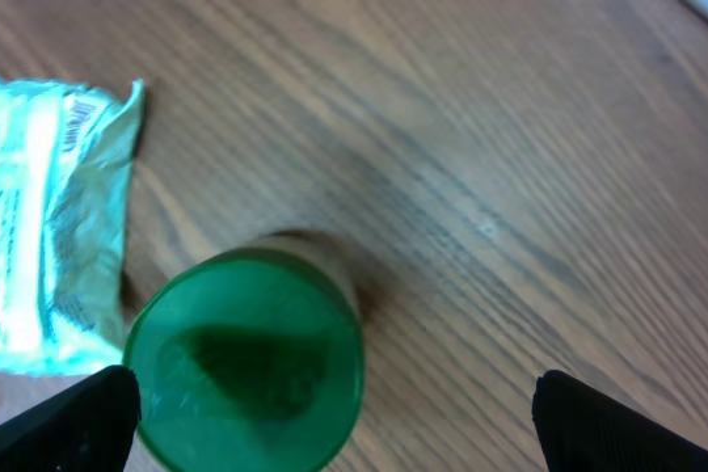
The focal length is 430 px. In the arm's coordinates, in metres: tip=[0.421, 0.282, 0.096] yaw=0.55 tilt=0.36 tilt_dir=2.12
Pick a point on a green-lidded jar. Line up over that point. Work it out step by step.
Green-lidded jar: pixel (244, 349)
Going straight down, the gripper lands at: (338, 364)
Gap right in the image ~ -0.024 m
Gap up in the image ~ 0.003 m
Image right, in the arm's axes = (cos(yaw), sin(yaw)) = (cos(0.55), sin(0.55)) = (0.853, 0.523)
Image up, in the arm's axes = (-sin(yaw), cos(yaw)) = (-0.523, 0.853)
Move = gap right * image right + gap up * image up = -0.024 * (0.853, 0.523) + 0.003 * (-0.523, 0.853) = (-0.022, -0.010) m
Target = tip + move = (0.421, 0.282) + (-0.022, -0.010) = (0.399, 0.272) m
Distance to move = sqrt((-0.022)**2 + (-0.010)**2) = 0.024 m
Lined up before the move (within 0.02 m)? 0.024 >= 0.02, so no
